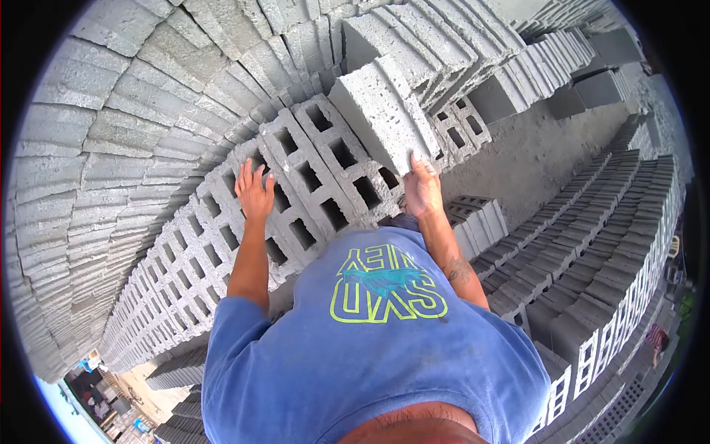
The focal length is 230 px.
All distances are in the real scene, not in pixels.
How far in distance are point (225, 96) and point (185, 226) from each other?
43.8 cm

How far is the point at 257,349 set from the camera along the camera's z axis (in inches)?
7.22

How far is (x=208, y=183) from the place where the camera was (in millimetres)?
559

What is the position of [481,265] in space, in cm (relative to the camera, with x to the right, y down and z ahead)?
(78.0, 18.9, 122.6)

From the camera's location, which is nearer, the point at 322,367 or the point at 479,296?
the point at 322,367

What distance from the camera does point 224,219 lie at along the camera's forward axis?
22.89 inches

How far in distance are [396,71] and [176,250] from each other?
812mm

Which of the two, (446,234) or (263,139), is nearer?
(446,234)

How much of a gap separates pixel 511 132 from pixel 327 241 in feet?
4.964

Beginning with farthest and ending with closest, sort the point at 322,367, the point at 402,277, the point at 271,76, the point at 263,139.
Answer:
the point at 263,139 → the point at 271,76 → the point at 402,277 → the point at 322,367

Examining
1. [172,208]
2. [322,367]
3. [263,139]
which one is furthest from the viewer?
[172,208]

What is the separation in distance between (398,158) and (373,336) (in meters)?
0.294

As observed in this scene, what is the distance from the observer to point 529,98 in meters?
0.495

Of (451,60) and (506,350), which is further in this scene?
(451,60)

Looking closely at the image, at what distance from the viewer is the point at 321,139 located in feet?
1.720

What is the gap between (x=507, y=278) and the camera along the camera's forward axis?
3.127ft

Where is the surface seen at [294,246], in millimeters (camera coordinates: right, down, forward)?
(-156, 31, 588)

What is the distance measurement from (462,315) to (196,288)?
79.3cm

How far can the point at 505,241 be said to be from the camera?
1246mm

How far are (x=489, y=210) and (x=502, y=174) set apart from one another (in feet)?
1.885

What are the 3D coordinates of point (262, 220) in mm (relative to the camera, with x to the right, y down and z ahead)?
(-222, -35, 522)

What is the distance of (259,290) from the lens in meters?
0.389

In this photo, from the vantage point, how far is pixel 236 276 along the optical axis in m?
0.387
